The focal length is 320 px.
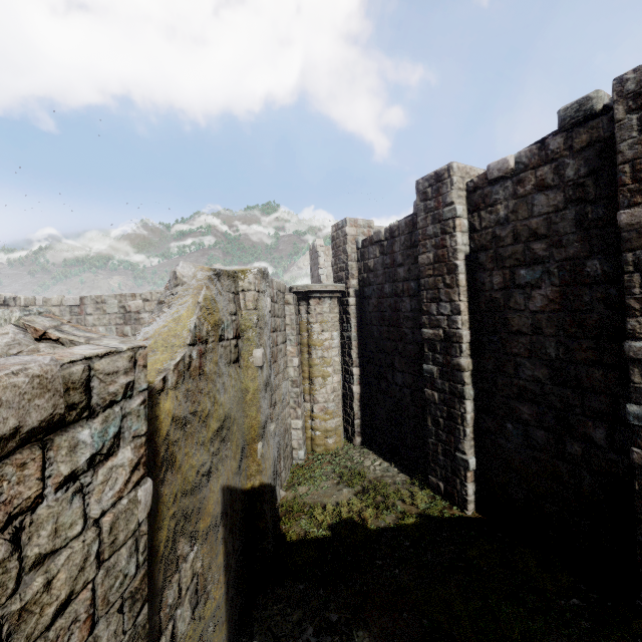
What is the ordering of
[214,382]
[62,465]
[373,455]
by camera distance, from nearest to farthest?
[62,465] < [214,382] < [373,455]

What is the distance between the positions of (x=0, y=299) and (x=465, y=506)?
15.6 meters

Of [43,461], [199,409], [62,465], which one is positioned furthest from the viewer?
[199,409]

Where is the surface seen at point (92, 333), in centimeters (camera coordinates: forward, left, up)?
(259, 184, -10)

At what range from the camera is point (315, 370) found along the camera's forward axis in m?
11.7

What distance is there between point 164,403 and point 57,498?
153 cm

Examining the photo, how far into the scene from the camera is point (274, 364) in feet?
29.4

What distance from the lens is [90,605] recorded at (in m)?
2.10

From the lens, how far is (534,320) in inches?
256

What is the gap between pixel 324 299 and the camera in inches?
463

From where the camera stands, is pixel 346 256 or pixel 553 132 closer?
pixel 553 132

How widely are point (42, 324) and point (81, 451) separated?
1.13 meters

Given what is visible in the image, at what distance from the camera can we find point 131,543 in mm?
2480

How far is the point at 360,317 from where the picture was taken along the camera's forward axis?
480 inches

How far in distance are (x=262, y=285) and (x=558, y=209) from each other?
5888mm

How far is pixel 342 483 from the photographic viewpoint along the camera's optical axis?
9.66m

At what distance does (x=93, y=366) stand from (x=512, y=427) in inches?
306

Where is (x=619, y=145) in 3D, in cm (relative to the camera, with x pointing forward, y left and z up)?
(491, -456, 268)

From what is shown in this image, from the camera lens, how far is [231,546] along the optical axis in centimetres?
512

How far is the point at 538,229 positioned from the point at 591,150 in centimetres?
143

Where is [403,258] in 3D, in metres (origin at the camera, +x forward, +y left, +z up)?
(9.88, -2.55, 1.93)

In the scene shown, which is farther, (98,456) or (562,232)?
(562,232)

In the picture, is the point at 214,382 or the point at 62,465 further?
the point at 214,382
